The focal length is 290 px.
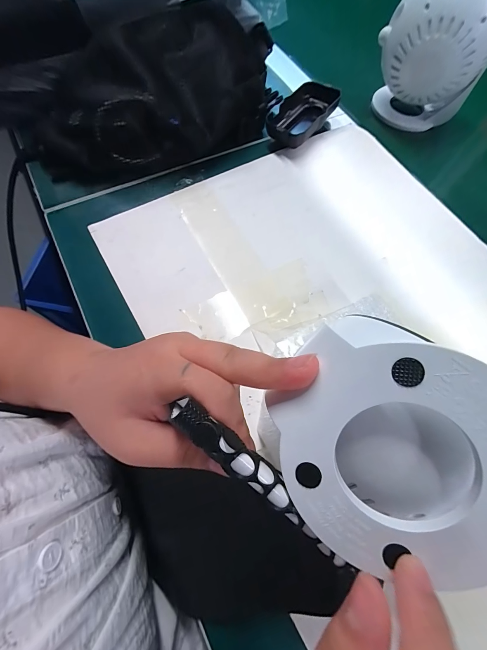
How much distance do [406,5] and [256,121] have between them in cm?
18.4

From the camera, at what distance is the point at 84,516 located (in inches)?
7.12

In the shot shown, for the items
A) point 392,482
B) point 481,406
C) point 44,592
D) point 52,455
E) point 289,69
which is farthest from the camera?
point 289,69

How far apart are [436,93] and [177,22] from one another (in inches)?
11.76

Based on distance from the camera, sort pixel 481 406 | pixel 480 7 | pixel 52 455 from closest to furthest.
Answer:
pixel 481 406, pixel 52 455, pixel 480 7

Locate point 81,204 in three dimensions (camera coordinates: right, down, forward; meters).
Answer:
(-0.170, -0.126, 0.304)

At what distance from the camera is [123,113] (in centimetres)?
28.1

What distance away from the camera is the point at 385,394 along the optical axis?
0.109 metres

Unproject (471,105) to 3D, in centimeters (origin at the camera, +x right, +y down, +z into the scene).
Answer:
(46.3, -44.5, 58.3)

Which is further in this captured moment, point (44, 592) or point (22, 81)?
point (22, 81)

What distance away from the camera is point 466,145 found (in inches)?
25.42

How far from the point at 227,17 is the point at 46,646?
549mm

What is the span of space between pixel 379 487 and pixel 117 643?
0.565 ft

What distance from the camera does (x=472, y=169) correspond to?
0.681 m

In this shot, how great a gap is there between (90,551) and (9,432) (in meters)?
0.089

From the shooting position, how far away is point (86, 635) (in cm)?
15.2

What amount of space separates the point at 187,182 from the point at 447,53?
11.80 inches

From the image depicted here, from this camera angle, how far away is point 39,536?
0.500 ft

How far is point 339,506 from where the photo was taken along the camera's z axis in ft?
0.383

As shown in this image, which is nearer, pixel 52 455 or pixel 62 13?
pixel 52 455

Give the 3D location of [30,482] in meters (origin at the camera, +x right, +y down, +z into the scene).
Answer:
(-0.123, 0.091, 0.168)

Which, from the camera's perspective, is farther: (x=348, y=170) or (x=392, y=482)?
(x=348, y=170)

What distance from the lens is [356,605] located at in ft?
0.332
